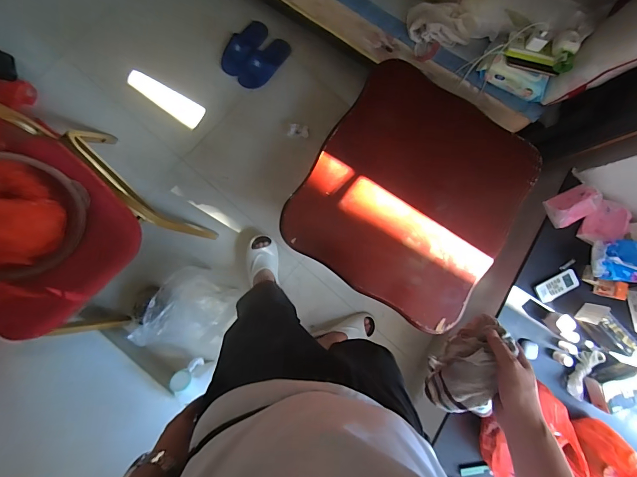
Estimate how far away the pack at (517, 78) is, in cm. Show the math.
Opposite edges: (480, 63), (545, 92)
True size across the line of sight ≈ 20.4 cm
Size in pixels = sqrt((545 - 480)^2 + (92 - 63)^2) = 71 px
Focal length ≈ 340 px
Depth = focal length * true size / size in pixels = 340 * 20.4 / 71 = 97.7 cm
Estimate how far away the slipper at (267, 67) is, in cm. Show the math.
Opposite edges: (283, 39), (244, 87)
True size across the line of sight ≈ 24.6 cm
Size in pixels = sqrt((283 - 244)^2 + (87 - 39)^2) = 62 px
Depth = focal length * true size / size in pixels = 340 * 24.6 / 62 = 134.9 cm
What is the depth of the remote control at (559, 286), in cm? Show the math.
Opposite edges: (537, 297), (576, 275)
True size across the line of sight ≈ 13.6 cm
Size in pixels = sqrt((576 - 537)^2 + (297 - 275)^2) = 45 px
Depth = focal length * true size / size in pixels = 340 * 13.6 / 45 = 102.8 cm
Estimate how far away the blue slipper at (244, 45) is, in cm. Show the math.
Opposite edges: (261, 21), (222, 70)
True size across the line of sight ≈ 24.9 cm
Size in pixels = sqrt((261 - 222)^2 + (70 - 21)^2) = 63 px
Depth = focal length * true size / size in pixels = 340 * 24.9 / 63 = 134.4 cm
